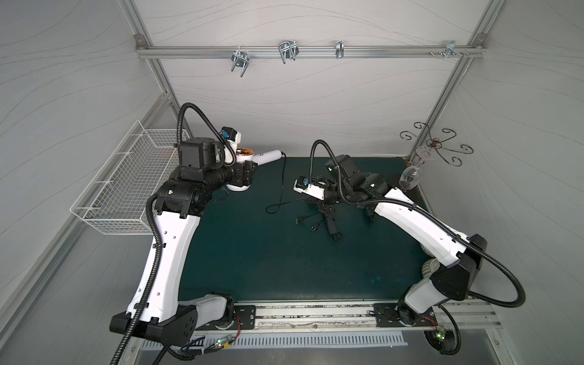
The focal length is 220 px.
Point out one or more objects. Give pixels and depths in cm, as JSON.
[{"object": "white dryer black cord", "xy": [266, 263], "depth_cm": 86.0}, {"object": "grey dryer black cord", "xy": [314, 229], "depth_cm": 95.5}, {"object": "white slotted cable duct", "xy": [238, 340], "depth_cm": 71.0}, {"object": "aluminium top rail", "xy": [479, 51], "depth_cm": 80.4}, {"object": "black ornate jewelry stand", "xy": [432, 149], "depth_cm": 85.2}]
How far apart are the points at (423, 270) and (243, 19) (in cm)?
110.0
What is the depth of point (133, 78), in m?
0.78
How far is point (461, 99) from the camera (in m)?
0.91
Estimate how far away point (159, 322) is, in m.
0.36
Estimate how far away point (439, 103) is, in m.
1.00
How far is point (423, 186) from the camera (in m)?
1.18
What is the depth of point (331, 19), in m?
0.77
